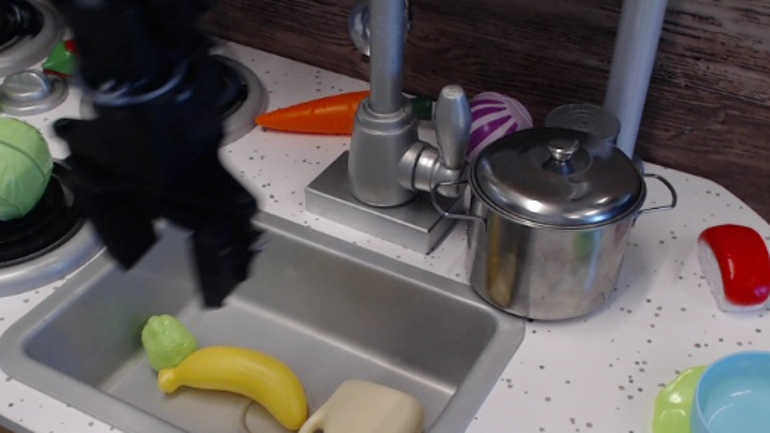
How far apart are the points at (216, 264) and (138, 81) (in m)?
0.082
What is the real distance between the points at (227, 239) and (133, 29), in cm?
9.2
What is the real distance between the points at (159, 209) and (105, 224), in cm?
3.9
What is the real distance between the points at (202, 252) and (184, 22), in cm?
9.2
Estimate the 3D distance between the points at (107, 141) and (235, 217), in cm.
5.8
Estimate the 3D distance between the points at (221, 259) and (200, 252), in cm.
0.9
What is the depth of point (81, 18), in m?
0.306
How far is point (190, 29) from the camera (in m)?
0.328
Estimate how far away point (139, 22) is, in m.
0.305
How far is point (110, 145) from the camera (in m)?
0.355
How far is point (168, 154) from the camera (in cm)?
35.4
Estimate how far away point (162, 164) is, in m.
0.354
